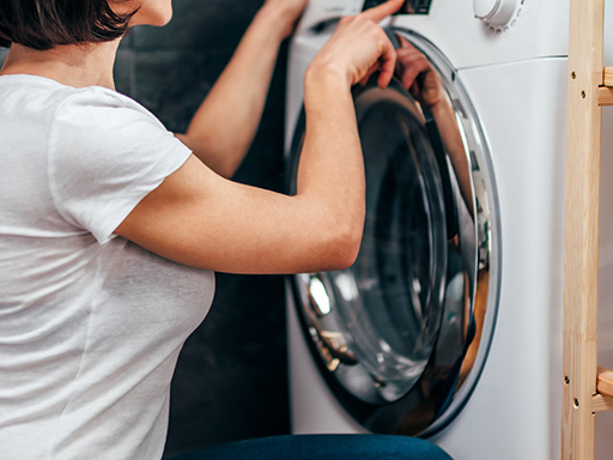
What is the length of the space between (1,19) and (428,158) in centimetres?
62

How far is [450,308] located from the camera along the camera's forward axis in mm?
1466

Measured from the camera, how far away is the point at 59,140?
1068 mm

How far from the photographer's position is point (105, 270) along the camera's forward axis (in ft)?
3.71

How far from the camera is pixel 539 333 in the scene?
1.32m

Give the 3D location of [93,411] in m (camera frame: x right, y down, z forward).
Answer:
(-0.21, 0.18, 1.14)

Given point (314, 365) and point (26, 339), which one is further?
point (314, 365)

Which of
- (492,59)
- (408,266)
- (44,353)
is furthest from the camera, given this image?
(408,266)

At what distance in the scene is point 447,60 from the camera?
144 centimetres

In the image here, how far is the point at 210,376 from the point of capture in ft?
6.72

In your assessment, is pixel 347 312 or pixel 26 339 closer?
pixel 26 339

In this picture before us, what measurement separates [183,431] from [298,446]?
0.61m

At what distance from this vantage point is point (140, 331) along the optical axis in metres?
1.16

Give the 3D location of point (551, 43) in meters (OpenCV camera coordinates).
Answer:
(0.29, -0.22, 1.27)

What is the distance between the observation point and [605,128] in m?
1.33

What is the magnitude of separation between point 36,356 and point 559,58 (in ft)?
2.20

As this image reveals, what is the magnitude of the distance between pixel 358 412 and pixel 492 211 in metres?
0.48

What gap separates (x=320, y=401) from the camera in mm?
1861

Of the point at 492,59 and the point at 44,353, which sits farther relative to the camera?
the point at 492,59

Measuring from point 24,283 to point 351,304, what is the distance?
77 centimetres

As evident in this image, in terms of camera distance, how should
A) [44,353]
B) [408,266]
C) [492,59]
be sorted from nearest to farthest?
[44,353], [492,59], [408,266]

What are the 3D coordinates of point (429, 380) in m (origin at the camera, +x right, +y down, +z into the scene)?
(0.17, 0.21, 1.52)

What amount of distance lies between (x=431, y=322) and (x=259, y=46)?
57cm
